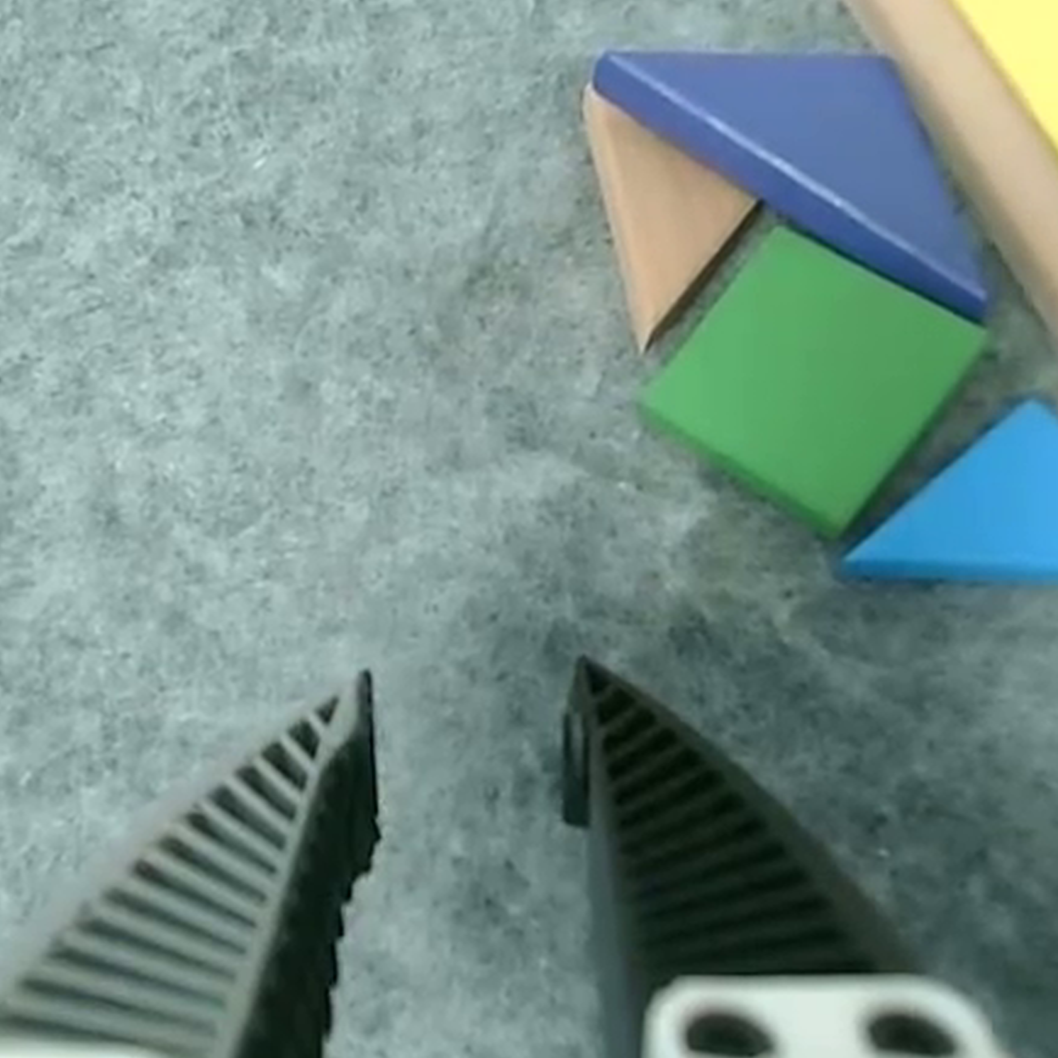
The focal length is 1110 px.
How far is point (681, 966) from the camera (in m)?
0.084
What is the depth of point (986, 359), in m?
0.151
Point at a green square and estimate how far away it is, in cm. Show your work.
Location: (815, 374)
Edge pixels: (713, 302), (915, 442)
Size in pixels = √((915 − 713)² + (442 − 302)²) = 246 px
Actual size ≈ 3.3 cm
Distance from the camera = focal length × actual size ÷ size in pixels = 1110 × 3.3 ÷ 246 = 14.9 cm
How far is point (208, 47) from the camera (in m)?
0.198
